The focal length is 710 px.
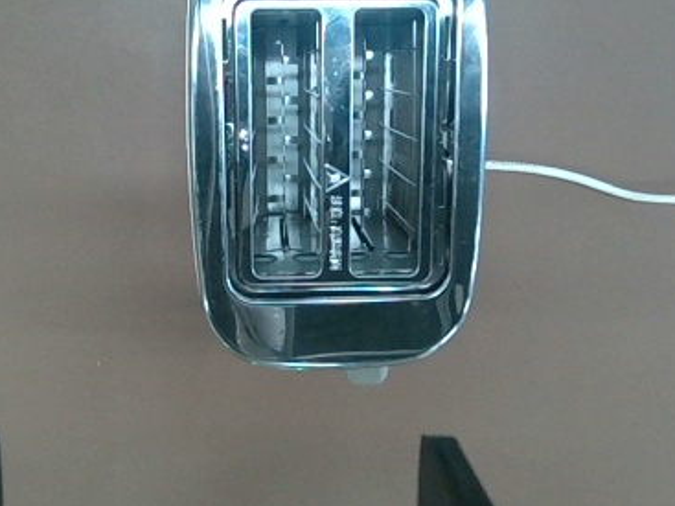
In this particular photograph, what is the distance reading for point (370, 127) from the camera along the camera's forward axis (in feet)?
1.457

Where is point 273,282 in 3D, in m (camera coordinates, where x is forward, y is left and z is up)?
(0.384, 0.035, -0.015)

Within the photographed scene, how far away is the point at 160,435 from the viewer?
0.593 m

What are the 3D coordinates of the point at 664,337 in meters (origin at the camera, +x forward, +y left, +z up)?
(0.620, -0.267, -0.068)

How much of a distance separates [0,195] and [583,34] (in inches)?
18.33

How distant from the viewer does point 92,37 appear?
507 millimetres

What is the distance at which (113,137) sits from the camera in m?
0.527

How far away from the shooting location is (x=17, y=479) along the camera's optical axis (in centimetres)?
58.9

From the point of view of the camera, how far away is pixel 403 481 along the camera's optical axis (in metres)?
0.628

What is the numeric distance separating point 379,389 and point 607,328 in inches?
7.59

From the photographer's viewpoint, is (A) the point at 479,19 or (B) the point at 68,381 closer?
(A) the point at 479,19

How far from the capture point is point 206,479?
23.92 inches

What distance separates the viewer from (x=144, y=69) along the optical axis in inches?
20.35

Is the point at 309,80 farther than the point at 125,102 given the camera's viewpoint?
No

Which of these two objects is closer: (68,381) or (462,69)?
(462,69)

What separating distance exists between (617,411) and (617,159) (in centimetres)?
21.3

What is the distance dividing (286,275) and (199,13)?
0.145 meters
